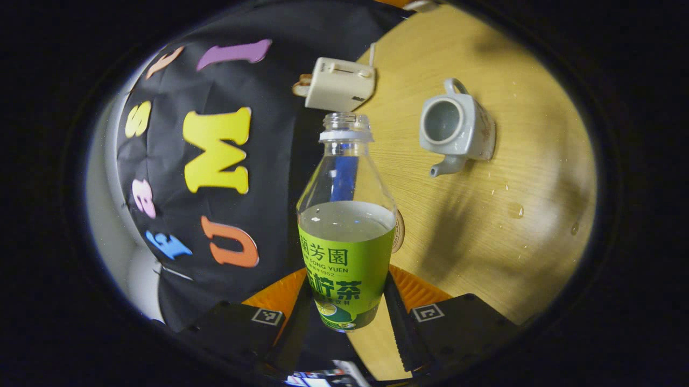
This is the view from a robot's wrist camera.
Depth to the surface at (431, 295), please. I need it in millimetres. 77 millimetres.
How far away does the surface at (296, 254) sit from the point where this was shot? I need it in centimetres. 66.9 centimetres.
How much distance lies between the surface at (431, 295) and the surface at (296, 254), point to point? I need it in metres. 0.680 metres.
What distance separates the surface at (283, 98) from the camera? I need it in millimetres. 443 millimetres.
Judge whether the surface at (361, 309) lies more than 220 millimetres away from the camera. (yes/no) No.
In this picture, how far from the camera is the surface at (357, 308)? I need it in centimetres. 9.4 centimetres.
